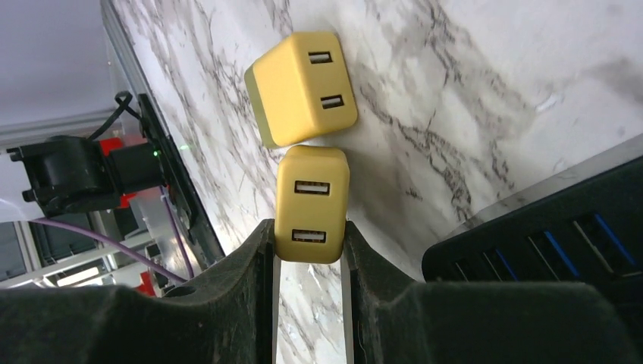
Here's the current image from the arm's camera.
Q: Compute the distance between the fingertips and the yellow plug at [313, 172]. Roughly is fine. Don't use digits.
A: Thirty-nine millimetres.
